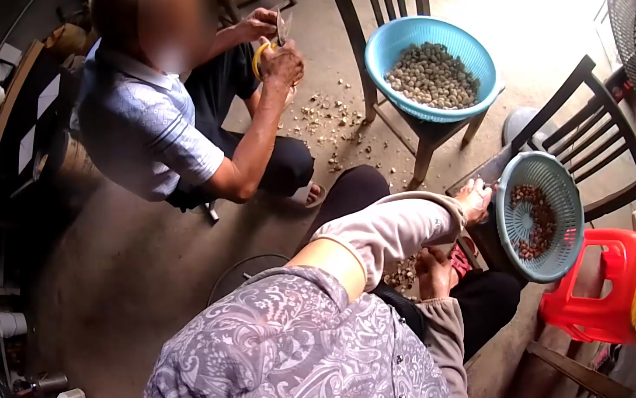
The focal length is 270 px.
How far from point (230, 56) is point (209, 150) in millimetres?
423

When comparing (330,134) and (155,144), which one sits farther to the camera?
(330,134)

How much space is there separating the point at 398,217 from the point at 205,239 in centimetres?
93.9

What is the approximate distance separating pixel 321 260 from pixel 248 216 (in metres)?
0.77

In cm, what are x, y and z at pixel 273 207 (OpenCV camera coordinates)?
(-16.6, 2.9, 98.8)

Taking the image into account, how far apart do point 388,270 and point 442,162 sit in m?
0.44

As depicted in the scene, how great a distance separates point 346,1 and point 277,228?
778 mm

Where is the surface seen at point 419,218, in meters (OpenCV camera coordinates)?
(0.144, 0.026, 0.362)

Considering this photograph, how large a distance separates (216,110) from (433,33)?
2.221 ft

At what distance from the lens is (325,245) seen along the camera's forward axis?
0.29 metres

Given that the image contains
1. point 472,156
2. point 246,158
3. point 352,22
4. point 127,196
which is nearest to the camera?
point 246,158

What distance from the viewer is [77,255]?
112.8 cm

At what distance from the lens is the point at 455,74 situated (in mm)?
607

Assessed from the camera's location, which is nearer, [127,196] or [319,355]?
[319,355]

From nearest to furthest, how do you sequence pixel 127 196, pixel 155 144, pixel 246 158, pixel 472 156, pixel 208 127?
pixel 155 144, pixel 246 158, pixel 208 127, pixel 472 156, pixel 127 196

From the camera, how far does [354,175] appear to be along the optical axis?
1.812ft

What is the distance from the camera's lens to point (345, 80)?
1.08 metres

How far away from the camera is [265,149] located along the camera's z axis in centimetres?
54.3

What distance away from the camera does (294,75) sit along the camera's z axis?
0.56 m

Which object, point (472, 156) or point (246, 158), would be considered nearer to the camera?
point (246, 158)

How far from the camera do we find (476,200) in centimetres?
45.7

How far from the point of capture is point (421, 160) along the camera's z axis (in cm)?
78.4

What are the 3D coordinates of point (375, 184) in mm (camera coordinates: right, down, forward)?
(119, -31, 551)
